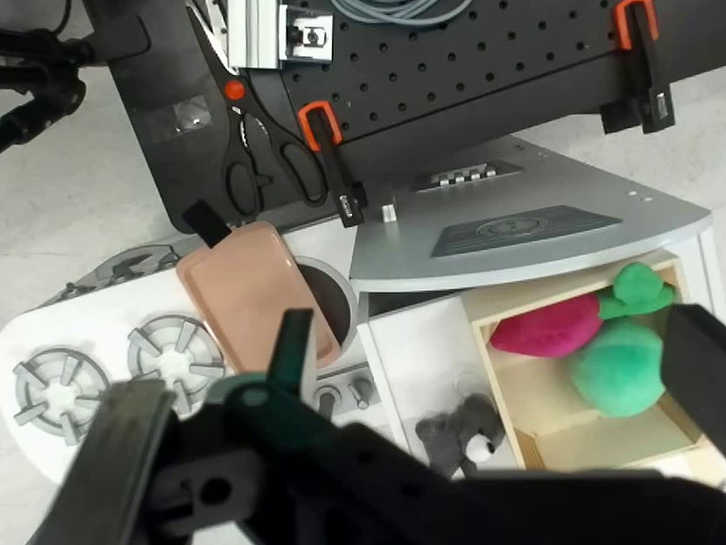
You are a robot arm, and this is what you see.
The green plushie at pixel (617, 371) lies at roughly 0.410 m from the camera.
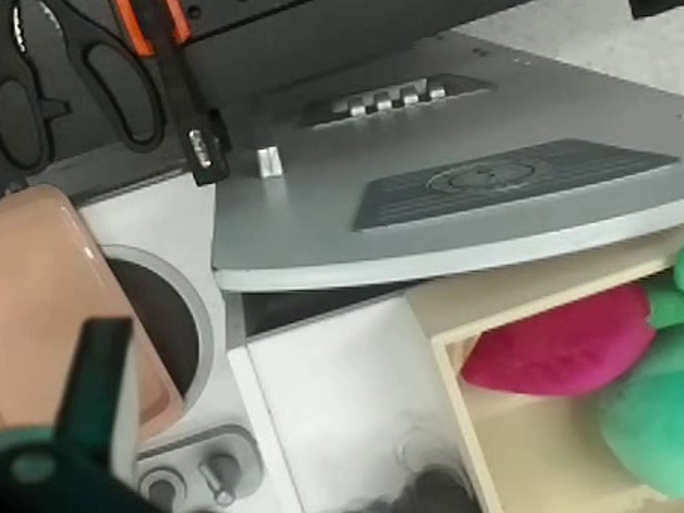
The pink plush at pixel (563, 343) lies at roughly 0.419 m from the camera.
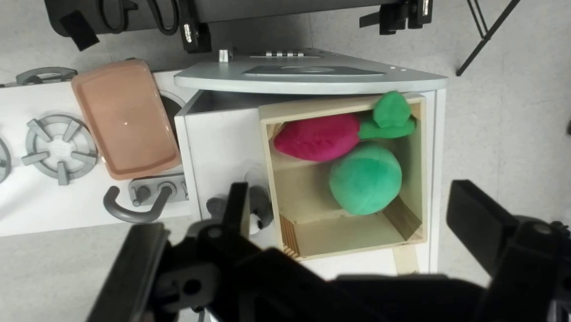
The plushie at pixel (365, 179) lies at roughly 0.310 m from the camera.
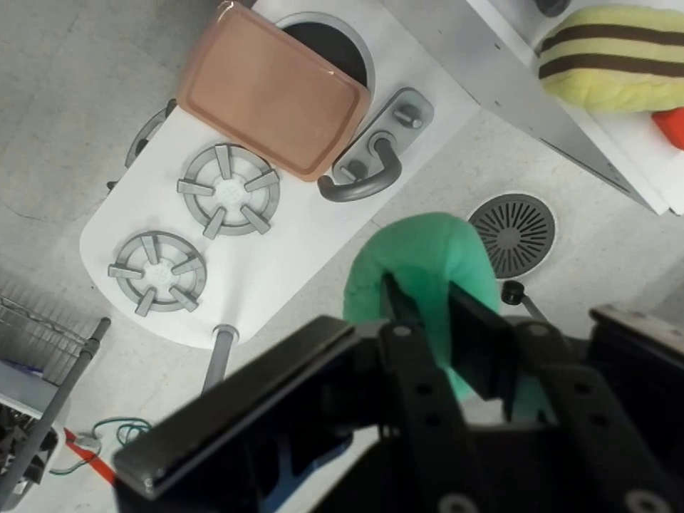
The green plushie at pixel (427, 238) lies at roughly 0.172 m from the camera.
